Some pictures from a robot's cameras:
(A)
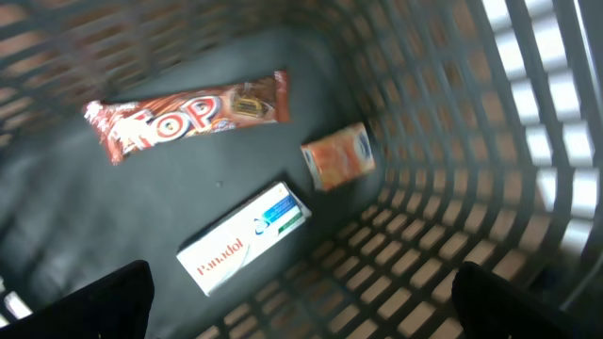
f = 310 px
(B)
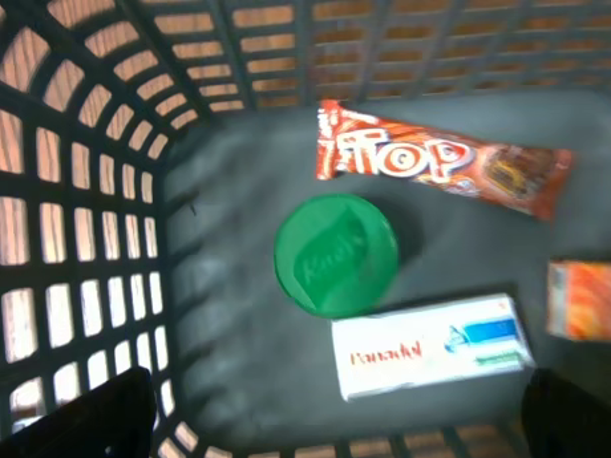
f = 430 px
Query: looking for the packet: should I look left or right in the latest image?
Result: right
